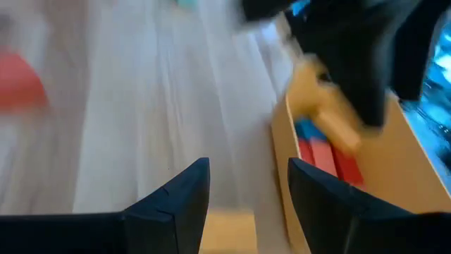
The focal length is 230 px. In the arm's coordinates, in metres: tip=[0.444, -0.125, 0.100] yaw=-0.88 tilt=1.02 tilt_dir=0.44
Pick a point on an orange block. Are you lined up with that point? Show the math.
Orange block: pixel (22, 92)
Going straight down, the gripper lands at: (193, 219)
Gap right in the image ≈ -0.149 m
Gap up in the image ≈ 0.076 m
Image right, in the arm's axes = (cos(yaw), sin(yaw)) = (cos(-0.88), sin(-0.88)) = (0.637, -0.771)
Image up, in the arm's axes = (-sin(yaw), cos(yaw)) = (0.771, 0.637)
Move = gap right · image right + gap up · image up = -0.149 · (0.637, -0.771) + 0.076 · (0.771, 0.637) = (-0.036, 0.163) m
Goal = tip + move = (0.444, -0.125) + (-0.036, 0.163) = (0.408, 0.038) m
Distance to move = √((-0.036)² + 0.163²) = 0.167 m
Lined up (within 0.02 m)? 0.167 ≥ 0.02, so no
